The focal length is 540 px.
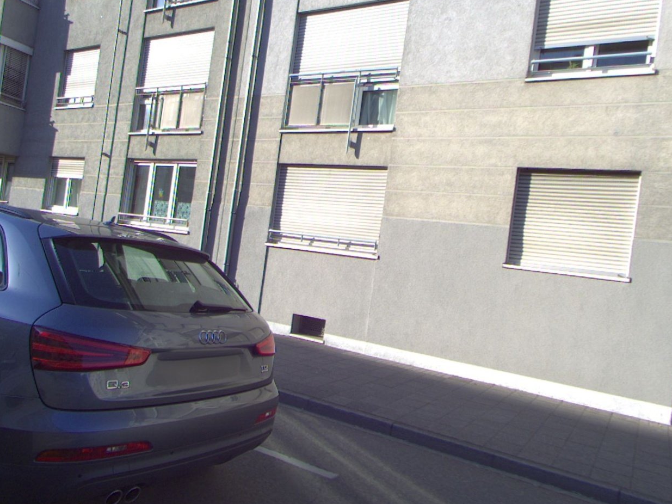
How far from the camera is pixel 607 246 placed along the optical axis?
23.2ft

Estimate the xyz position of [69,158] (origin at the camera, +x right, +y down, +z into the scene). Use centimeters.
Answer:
(-673, -228, 1366)

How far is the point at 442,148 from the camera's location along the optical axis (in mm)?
8278

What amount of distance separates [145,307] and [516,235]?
615 cm

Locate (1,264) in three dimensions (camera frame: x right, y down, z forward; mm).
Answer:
(-1954, 73, 3145)

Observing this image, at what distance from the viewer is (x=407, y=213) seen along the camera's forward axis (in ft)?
27.9

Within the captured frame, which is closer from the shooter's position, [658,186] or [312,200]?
[658,186]

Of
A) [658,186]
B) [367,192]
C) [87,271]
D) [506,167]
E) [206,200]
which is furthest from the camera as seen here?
[206,200]

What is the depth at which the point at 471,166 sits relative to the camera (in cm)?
803

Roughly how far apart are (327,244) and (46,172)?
8.84 meters

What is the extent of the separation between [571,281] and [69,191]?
11971 mm

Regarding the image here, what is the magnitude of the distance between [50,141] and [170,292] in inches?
512

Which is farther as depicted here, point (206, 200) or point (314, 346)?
point (206, 200)

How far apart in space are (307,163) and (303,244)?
141 centimetres

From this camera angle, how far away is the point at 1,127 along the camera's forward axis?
47.0ft

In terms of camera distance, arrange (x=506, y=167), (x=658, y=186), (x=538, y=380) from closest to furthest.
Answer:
(x=658, y=186), (x=538, y=380), (x=506, y=167)

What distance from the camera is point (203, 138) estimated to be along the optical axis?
11048 millimetres

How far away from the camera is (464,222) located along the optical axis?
26.3ft

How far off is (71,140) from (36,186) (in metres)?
1.80

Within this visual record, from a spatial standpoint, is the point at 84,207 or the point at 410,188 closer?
the point at 410,188

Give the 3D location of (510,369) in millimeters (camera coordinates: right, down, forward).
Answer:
(2431, 1575, 7444)

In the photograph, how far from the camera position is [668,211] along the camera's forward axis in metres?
6.64

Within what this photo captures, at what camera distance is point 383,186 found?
29.1 ft
